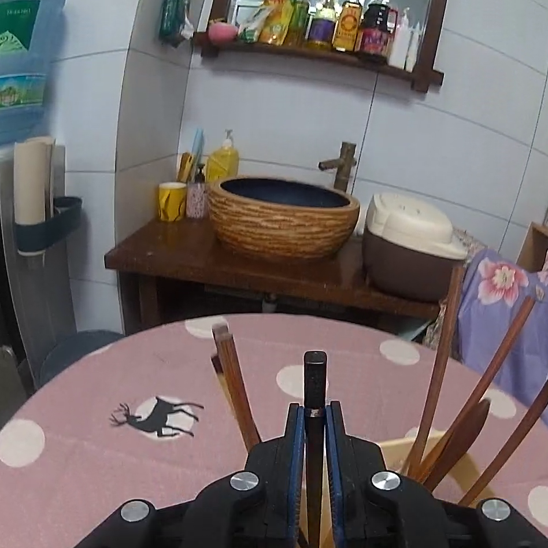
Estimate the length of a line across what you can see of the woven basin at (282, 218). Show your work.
Physical size ≈ 34.7 cm
Opposite edges: (208, 213), (354, 227)
Size in the image = √((354 - 208)² + (227 - 213)²) = 147 px
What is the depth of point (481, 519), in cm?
6.1
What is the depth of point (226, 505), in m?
0.068
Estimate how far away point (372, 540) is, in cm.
6.3
